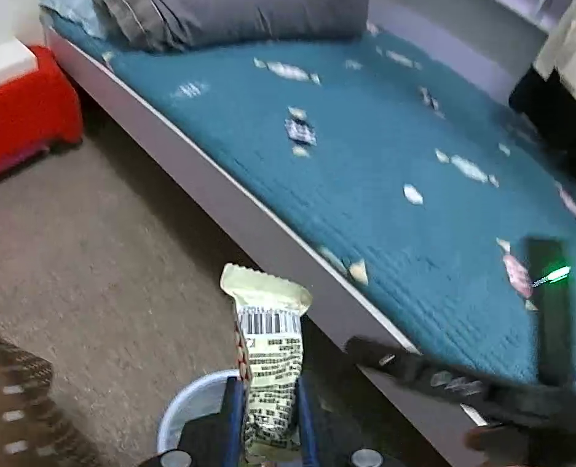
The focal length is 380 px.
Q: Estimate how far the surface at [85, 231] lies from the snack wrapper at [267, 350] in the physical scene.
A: 104.4 centimeters
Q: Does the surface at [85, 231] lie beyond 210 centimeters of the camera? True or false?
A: False
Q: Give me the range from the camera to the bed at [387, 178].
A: 71.1 centimeters
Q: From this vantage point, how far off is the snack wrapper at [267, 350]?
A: 11.9 centimeters
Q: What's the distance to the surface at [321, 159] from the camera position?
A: 69.9 centimeters
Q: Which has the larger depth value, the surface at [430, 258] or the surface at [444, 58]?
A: The surface at [444, 58]
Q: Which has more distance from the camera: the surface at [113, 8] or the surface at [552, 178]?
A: The surface at [552, 178]
